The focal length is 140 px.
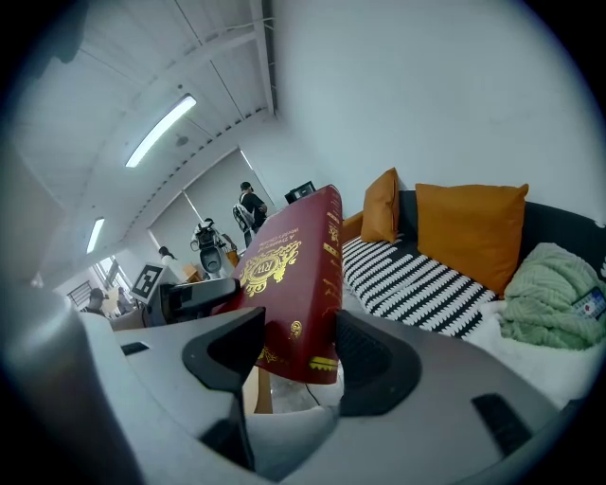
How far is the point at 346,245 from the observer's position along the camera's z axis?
114.7cm

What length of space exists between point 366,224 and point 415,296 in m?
0.50

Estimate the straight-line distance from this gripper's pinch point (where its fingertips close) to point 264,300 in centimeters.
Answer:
2.5

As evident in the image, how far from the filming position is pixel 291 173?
2.60 m

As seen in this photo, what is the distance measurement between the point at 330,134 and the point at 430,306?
148.0cm

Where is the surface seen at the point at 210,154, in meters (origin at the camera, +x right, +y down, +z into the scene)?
(-1.955, -1.808, 2.428)

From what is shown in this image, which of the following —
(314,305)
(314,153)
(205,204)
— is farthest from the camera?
(205,204)

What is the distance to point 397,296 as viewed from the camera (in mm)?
538

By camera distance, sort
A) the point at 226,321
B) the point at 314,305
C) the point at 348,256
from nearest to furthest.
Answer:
the point at 226,321
the point at 314,305
the point at 348,256

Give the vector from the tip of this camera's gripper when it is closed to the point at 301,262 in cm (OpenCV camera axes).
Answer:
(0.5, -3.6, 0.5)

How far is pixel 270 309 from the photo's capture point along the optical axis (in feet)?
0.33

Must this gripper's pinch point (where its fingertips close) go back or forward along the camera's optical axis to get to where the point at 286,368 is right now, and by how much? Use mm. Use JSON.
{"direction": "back", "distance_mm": 38}

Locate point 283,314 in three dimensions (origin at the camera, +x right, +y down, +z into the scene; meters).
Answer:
(-0.014, 0.052, 0.094)

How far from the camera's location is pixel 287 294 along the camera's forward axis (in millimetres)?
102

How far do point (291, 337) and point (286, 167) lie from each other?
290.7cm

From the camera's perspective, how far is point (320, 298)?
3.65 inches

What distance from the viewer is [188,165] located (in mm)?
2440

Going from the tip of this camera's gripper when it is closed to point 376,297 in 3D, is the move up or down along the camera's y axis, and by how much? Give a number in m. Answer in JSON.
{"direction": "down", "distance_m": 0.209}

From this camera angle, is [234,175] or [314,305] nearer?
[314,305]

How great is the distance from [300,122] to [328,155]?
0.69 metres

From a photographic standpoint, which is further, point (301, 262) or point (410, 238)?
point (410, 238)

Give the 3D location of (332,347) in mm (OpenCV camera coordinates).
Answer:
(19, 69, 80)

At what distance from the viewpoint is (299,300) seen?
3.75 inches

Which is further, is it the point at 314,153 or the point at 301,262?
the point at 314,153

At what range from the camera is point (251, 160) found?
252.9cm

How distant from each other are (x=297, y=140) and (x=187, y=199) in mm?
2808

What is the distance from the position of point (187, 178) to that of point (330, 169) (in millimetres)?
3132
